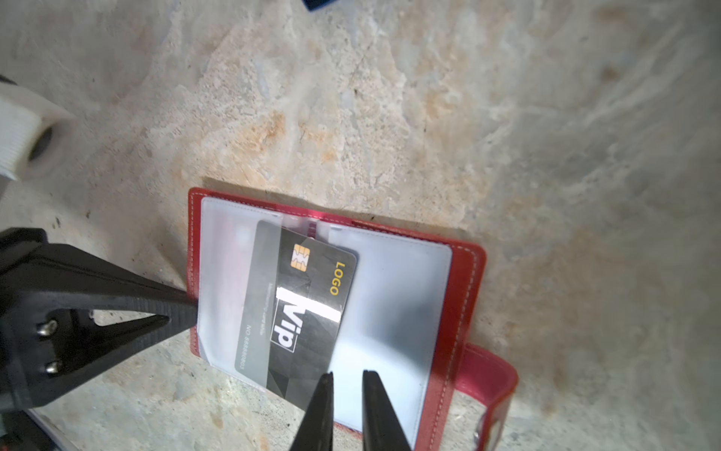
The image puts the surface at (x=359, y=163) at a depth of 120mm.
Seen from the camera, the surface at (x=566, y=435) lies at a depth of 102mm.
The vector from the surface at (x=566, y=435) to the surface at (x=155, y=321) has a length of 217mm.
